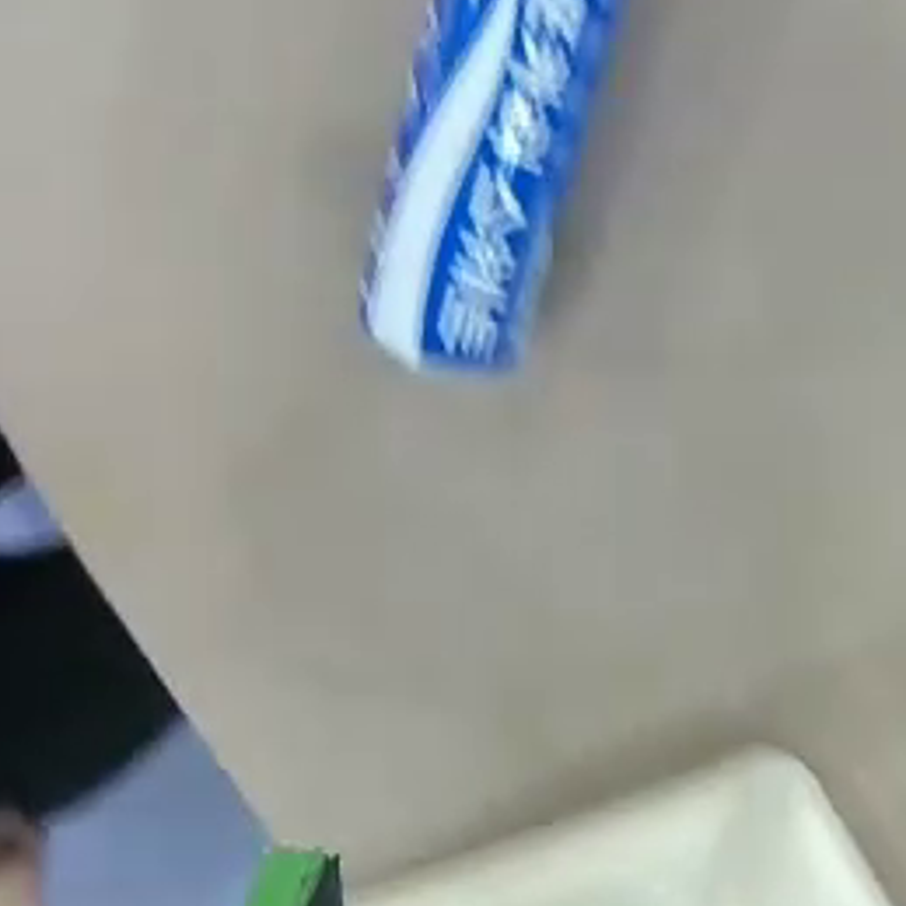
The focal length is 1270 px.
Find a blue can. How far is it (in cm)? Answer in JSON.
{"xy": [526, 1], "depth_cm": 31.7}
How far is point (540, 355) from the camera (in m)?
0.409
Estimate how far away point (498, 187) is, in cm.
34.0
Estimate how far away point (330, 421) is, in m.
0.443
